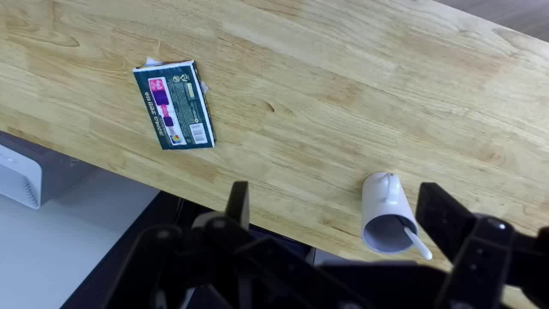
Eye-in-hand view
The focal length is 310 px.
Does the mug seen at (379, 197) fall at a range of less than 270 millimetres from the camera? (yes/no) No
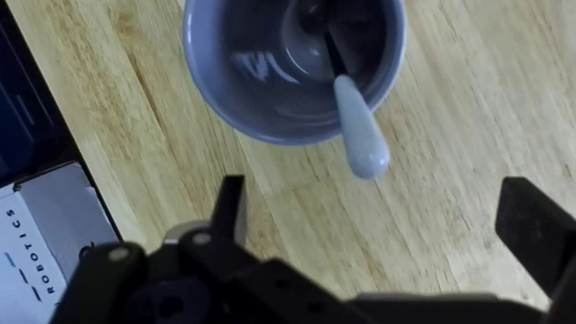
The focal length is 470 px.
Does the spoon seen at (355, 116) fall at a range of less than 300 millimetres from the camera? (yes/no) Yes
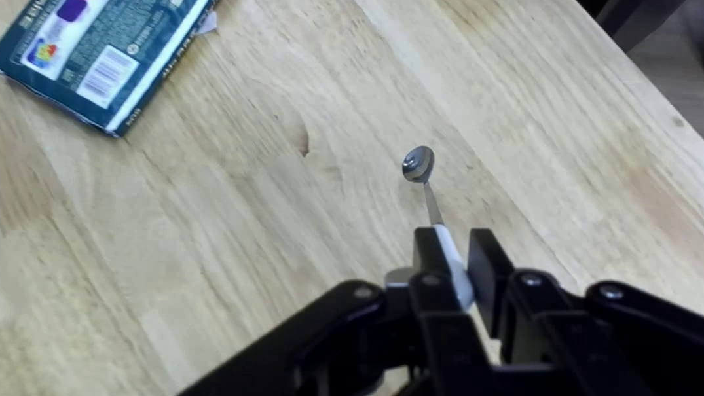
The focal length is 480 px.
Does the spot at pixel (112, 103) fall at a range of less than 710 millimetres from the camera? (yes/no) Yes
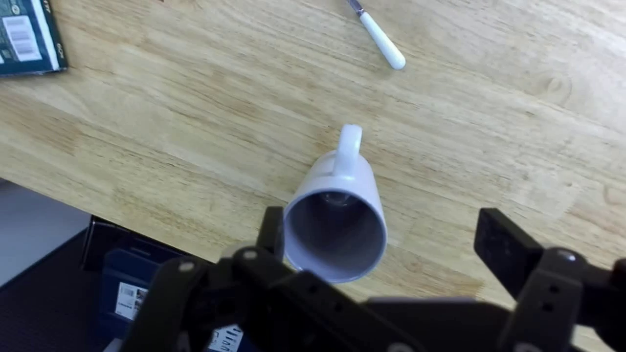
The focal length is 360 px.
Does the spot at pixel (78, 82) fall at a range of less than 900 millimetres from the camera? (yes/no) Yes
